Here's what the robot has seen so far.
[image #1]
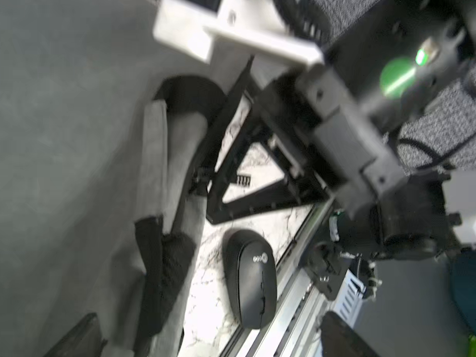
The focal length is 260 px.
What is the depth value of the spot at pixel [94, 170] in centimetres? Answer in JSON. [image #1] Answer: {"answer_cm": 19.2}
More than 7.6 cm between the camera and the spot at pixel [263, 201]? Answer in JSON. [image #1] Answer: {"answer": true}
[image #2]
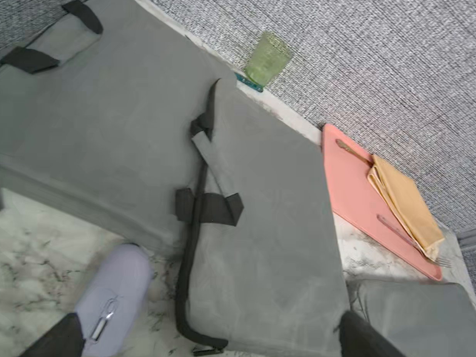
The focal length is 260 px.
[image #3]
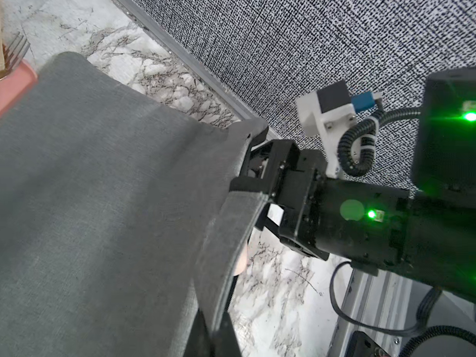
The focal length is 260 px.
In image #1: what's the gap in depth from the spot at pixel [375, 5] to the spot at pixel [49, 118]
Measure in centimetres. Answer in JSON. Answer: {"answer_cm": 4.3}
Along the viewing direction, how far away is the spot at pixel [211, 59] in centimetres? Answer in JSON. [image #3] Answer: {"answer_cm": 46.4}
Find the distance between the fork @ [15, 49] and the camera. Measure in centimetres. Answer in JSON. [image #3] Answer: {"answer_cm": 26.7}
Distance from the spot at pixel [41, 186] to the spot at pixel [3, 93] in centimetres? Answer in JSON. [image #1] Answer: {"answer_cm": 6.8}
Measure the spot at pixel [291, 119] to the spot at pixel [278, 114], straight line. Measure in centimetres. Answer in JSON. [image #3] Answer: {"answer_cm": 2.4}
